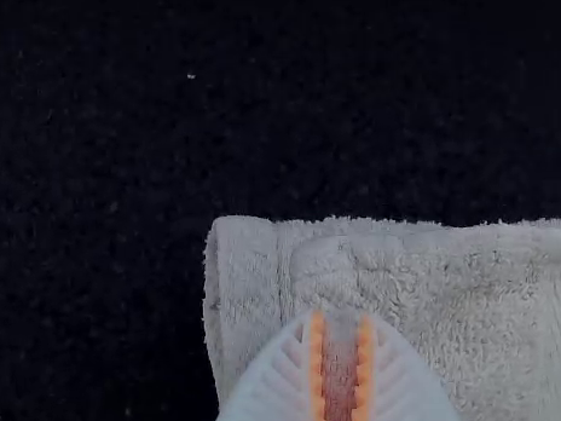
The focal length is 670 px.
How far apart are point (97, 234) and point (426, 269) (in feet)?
0.296

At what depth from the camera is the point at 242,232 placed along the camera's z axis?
0.147 m

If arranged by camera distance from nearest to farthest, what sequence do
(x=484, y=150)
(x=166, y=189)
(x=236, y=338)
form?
(x=236, y=338), (x=166, y=189), (x=484, y=150)

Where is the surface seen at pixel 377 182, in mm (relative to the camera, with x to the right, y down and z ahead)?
(30, -9, 202)

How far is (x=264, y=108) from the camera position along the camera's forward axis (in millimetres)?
204

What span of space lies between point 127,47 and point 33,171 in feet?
0.166

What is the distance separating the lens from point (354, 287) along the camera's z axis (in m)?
0.144

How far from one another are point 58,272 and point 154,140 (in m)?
0.048

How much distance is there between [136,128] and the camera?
193 millimetres

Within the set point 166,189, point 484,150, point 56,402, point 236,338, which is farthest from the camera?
point 484,150

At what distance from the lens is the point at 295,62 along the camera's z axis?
212 millimetres

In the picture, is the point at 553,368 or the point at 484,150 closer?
the point at 553,368

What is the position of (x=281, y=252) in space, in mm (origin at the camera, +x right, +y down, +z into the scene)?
(0, 9, 146)

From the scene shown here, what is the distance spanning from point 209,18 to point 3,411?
139 millimetres

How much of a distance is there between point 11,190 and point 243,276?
0.082 m

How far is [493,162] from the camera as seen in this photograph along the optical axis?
0.214 meters

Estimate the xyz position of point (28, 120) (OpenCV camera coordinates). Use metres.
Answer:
(-0.078, -0.027, 0.186)

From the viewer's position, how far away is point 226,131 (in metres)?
0.198

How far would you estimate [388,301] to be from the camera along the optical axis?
145mm

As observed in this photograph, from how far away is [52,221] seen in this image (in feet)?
0.584

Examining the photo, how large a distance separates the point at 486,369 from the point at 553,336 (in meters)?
0.022

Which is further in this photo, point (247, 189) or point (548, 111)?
point (548, 111)
